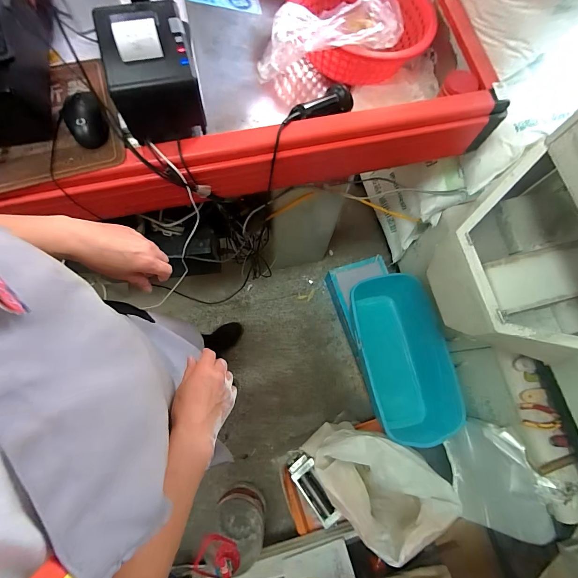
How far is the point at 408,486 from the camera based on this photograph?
82.8 cm

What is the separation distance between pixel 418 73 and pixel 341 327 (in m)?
0.894

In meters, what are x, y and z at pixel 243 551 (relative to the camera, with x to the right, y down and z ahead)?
(-0.143, 0.820, 0.985)

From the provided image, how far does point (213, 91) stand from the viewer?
24.30 inches

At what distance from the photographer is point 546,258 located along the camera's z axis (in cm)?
65.7

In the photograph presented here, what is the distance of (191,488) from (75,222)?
0.333 meters

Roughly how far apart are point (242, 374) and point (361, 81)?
1.045m

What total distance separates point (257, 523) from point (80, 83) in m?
1.280

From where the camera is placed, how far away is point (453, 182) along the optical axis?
0.891m

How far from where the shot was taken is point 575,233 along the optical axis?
2.352ft

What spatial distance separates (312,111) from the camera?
1.983ft

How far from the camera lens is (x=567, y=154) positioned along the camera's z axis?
541mm

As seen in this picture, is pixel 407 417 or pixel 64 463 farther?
pixel 407 417

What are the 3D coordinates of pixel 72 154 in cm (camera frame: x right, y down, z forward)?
(-37.1, -23.1, 54.0)

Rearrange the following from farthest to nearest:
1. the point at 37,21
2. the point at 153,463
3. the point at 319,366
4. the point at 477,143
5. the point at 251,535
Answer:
the point at 319,366, the point at 251,535, the point at 477,143, the point at 37,21, the point at 153,463

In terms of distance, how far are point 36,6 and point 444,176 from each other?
0.970m

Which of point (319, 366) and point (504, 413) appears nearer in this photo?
point (504, 413)

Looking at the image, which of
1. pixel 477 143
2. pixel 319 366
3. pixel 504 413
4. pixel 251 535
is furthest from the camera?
pixel 319 366

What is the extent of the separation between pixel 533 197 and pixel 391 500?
84.0 cm

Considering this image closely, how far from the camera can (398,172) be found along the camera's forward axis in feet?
3.698

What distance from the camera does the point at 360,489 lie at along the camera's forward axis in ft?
2.818

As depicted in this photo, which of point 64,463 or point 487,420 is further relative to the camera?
point 487,420

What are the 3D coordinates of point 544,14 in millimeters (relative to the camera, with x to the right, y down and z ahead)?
(501, -539, 619)
